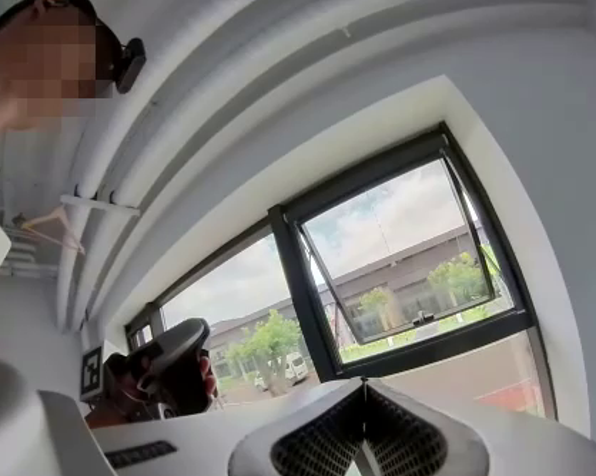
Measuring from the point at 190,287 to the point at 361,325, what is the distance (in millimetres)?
1276

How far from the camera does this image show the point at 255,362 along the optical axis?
1233 mm

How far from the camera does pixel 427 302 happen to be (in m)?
0.91

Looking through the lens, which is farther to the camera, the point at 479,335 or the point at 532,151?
the point at 479,335

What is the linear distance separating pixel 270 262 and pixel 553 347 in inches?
52.16

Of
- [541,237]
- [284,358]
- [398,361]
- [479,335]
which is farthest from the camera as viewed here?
[284,358]

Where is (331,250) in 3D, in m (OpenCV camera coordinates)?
(0.170, 0.061, 1.111)

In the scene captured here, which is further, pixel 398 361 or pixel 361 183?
pixel 361 183

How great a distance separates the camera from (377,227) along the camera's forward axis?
3.278 ft

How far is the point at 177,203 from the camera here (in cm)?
119.2

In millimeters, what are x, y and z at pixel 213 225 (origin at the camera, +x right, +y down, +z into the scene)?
(-420, -65, 1100)

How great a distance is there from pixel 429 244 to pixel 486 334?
49.1cm

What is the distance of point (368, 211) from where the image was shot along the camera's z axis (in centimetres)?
101.2

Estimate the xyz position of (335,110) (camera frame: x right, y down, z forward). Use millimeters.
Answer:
(111, -459, 729)

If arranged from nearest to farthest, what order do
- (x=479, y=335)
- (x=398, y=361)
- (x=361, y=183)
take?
(x=479, y=335), (x=398, y=361), (x=361, y=183)

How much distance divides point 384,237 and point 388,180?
0.27m

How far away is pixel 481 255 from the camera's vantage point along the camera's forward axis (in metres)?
0.76

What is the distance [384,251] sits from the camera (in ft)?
3.25

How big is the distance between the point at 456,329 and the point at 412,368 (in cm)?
23.5

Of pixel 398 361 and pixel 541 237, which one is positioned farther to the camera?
pixel 398 361

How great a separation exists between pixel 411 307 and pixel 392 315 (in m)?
0.11

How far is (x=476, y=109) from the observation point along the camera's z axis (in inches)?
18.06

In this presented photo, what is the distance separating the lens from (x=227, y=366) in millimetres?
1371
